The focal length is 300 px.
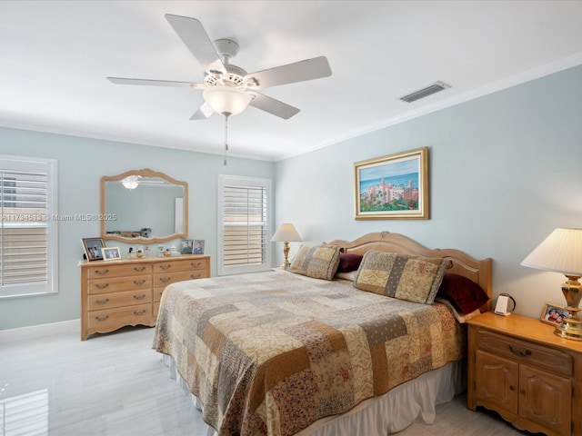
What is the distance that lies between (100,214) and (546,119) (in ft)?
16.0

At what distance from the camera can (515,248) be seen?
2443 mm

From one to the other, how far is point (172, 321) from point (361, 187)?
256 centimetres

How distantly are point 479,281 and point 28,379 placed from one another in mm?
4055

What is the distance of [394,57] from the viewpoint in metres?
2.13

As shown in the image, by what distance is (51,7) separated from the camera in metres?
1.61

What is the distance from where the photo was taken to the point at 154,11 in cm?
164

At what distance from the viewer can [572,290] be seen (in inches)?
76.5

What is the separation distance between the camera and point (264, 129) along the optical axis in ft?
12.3

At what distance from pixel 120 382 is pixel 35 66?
262cm

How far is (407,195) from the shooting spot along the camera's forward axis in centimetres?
324

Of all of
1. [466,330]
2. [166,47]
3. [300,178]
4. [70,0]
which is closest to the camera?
[70,0]

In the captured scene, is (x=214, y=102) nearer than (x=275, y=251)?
Yes

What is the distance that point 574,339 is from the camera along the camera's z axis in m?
1.90

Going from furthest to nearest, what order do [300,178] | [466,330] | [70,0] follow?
[300,178]
[466,330]
[70,0]

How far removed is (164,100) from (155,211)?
203 centimetres

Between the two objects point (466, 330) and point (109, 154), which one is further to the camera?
point (109, 154)

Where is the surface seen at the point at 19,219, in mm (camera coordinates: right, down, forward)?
(-3219, 16, 3580)

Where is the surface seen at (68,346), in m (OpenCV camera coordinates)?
(-2.50, 1.45, 3.39)

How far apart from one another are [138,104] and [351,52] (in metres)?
2.10

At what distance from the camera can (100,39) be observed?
74.4 inches

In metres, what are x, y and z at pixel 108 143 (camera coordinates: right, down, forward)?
(-2.47, -1.00, 4.08)

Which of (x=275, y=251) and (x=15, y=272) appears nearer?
(x=15, y=272)
